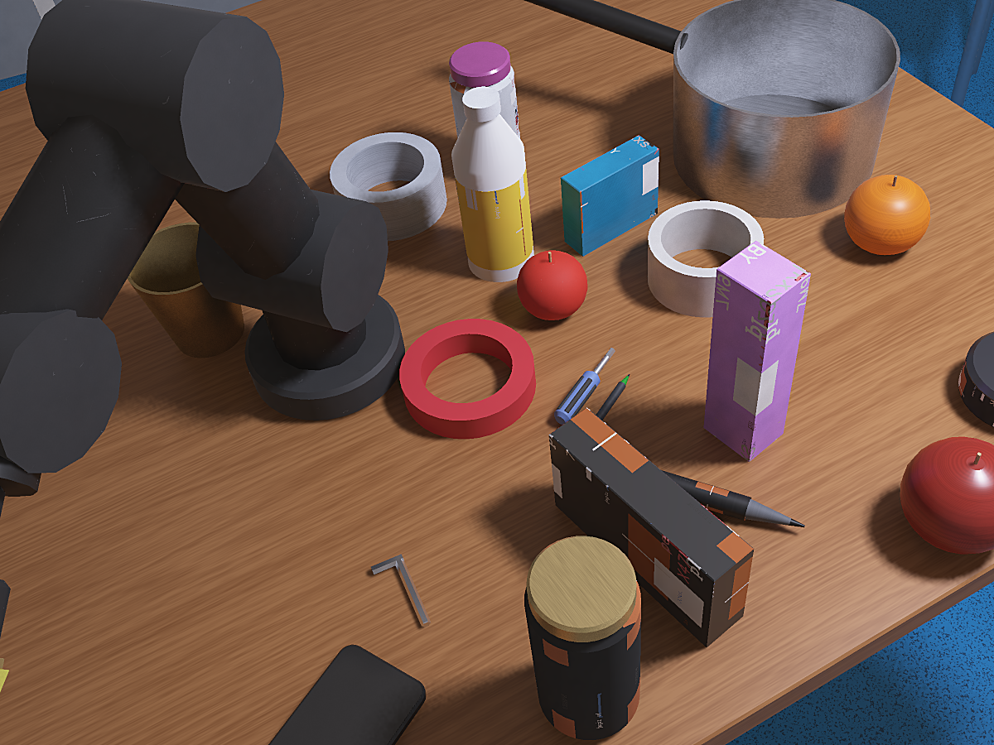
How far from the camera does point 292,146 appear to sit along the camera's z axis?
3.751ft

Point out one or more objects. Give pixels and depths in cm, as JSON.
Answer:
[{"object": "box", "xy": [754, 348], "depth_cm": 73.1}, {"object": "hex key", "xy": [407, 585], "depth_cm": 77.0}]

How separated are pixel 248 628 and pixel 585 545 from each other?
28.7cm

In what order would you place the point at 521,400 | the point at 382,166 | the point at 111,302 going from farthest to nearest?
the point at 382,166 > the point at 521,400 > the point at 111,302

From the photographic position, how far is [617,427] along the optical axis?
85.3 cm

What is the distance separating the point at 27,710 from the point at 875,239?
75.8 centimetres

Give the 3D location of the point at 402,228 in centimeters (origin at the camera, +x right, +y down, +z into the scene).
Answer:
(-9.0, -13.7, 101.8)

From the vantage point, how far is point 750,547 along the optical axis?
669 millimetres

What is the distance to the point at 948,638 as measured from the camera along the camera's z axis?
5.451ft

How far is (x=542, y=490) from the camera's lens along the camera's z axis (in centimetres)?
82.0

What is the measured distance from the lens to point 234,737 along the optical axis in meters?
0.713

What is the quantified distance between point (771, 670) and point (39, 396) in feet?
1.611

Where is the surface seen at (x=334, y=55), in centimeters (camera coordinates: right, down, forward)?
(-19.0, -37.1, 125.3)

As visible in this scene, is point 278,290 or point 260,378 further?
point 260,378

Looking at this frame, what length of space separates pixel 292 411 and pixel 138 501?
139mm

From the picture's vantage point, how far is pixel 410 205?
3.290 feet

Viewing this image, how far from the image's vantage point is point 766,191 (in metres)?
0.975

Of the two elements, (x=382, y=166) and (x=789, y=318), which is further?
(x=382, y=166)
